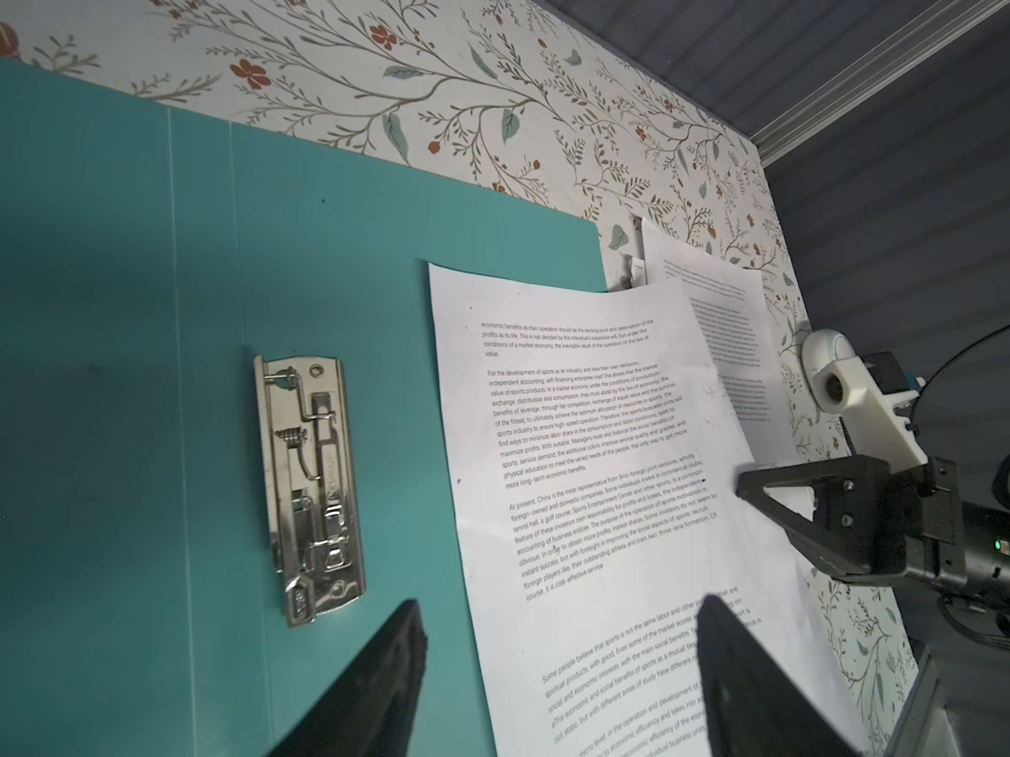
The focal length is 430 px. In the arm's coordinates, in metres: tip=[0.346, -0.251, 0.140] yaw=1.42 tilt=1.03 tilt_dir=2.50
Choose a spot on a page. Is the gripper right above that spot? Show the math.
Page: at (598, 445)
Where the gripper would land: (379, 598)
Gap right in the image ≈ 0.130 m
Gap up in the image ≈ 0.081 m
Image right, in the arm's axes = (cos(yaw), sin(yaw)) = (cos(1.42), sin(1.42)) = (0.150, 0.989)
Image up, in the arm's axes = (-sin(yaw), cos(yaw)) = (-0.989, 0.150)
Move = gap right × image right + gap up × image up = 0.130 × (0.150, 0.989) + 0.081 × (-0.989, 0.150) = (-0.061, 0.141) m
Target = tip + move = (0.346, -0.251) + (-0.061, 0.141) = (0.285, -0.110) m
Length of the move = √((-0.061)² + 0.141²) = 0.154 m
Lined up (within 0.02 m)? 0.154 ≥ 0.02, so no
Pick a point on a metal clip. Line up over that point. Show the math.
Metal clip: at (300, 385)
Where the gripper would land: (379, 598)
Gap right in the image ≈ -0.047 m
Gap up in the image ≈ 0.080 m
Image right, in the arm's axes = (cos(yaw), sin(yaw)) = (cos(1.42), sin(1.42)) = (0.150, 0.989)
Image up, in the arm's axes = (-sin(yaw), cos(yaw)) = (-0.989, 0.150)
Move = gap right × image right + gap up × image up = -0.047 × (0.150, 0.989) + 0.080 × (-0.989, 0.150) = (-0.086, -0.034) m
Target = tip + move = (0.346, -0.251) + (-0.086, -0.034) = (0.260, -0.285) m
Length of the move = √((-0.086)² + (-0.034)²) = 0.092 m
Lined up already (within 0.02 m)? 0.092 ≥ 0.02, so no
